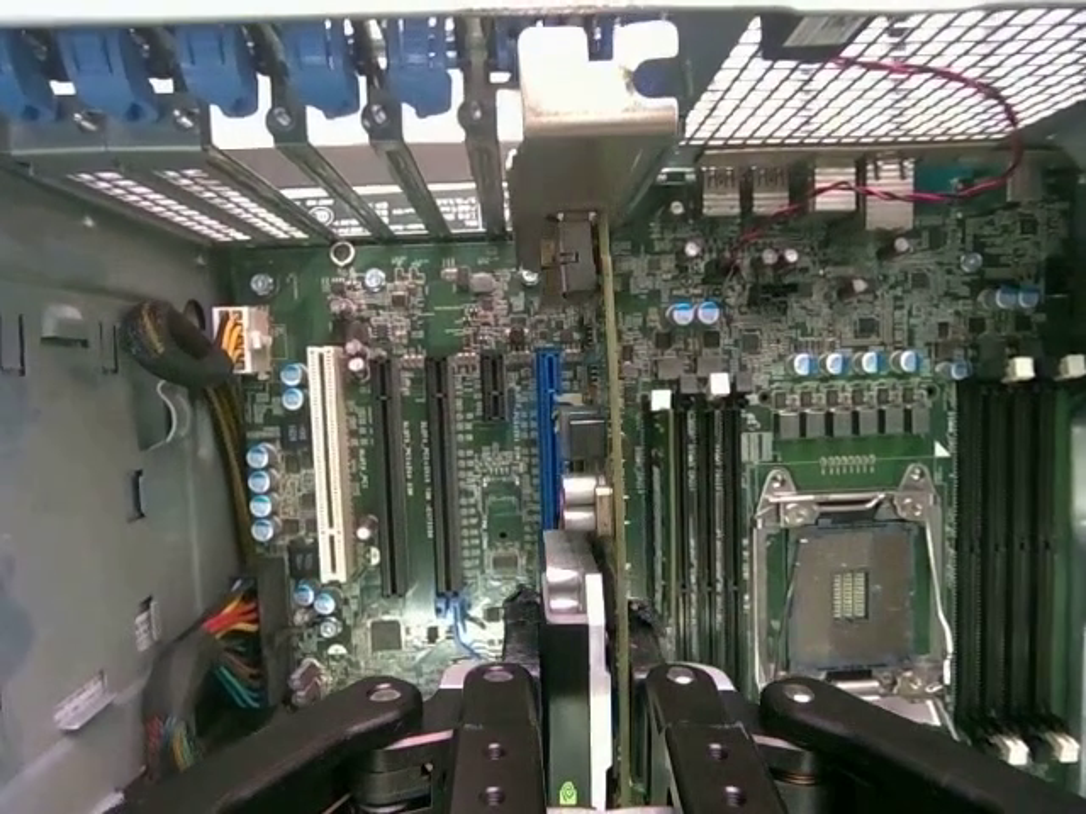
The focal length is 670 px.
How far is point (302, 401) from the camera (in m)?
0.24
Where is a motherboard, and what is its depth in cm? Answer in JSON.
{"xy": [460, 460], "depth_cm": 25.4}
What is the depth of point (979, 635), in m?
0.27
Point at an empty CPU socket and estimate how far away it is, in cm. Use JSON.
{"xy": [849, 594], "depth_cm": 26.2}
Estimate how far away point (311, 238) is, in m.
0.24
